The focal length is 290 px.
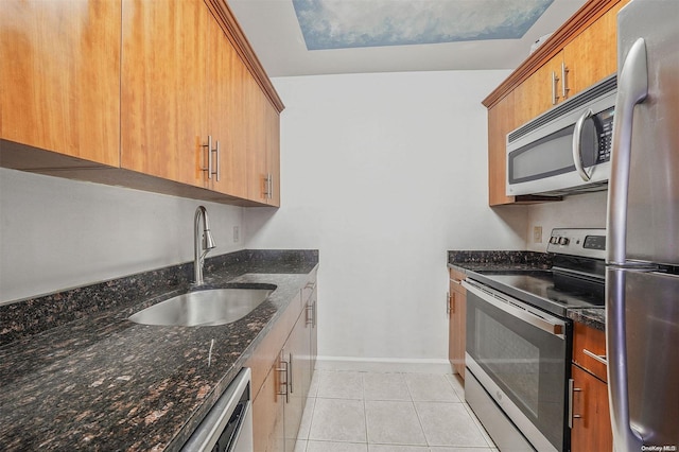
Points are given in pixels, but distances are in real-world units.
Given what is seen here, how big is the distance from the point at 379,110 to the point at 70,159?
2.19m

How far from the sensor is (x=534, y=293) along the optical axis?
4.28 ft

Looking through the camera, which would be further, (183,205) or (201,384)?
(183,205)

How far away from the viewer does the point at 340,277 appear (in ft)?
8.13

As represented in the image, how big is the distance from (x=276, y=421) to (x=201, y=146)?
111cm

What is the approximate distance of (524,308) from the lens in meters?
1.31

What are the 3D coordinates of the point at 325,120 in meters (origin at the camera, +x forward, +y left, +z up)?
(2.47, 0.12, 0.91)

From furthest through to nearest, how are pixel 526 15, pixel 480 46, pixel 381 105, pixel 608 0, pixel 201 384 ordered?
pixel 381 105
pixel 480 46
pixel 526 15
pixel 608 0
pixel 201 384

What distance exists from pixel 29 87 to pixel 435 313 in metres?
2.54

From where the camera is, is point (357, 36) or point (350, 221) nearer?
point (357, 36)

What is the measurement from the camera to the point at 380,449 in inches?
61.8

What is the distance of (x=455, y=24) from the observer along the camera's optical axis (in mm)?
1827

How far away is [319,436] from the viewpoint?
1662mm

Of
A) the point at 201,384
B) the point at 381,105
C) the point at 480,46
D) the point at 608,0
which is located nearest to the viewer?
the point at 201,384

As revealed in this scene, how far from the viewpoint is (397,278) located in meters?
2.44

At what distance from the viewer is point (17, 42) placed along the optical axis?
0.51 meters

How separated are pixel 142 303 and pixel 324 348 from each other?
5.51 feet

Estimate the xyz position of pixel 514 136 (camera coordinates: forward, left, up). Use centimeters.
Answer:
(196, -119, 61)

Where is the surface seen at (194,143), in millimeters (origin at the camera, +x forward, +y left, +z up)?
(1101, 553, 314)

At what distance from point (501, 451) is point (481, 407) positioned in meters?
0.24

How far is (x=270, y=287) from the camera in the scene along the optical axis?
4.99 feet

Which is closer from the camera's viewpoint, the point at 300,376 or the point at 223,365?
the point at 223,365

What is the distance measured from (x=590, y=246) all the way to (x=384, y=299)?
4.65 feet
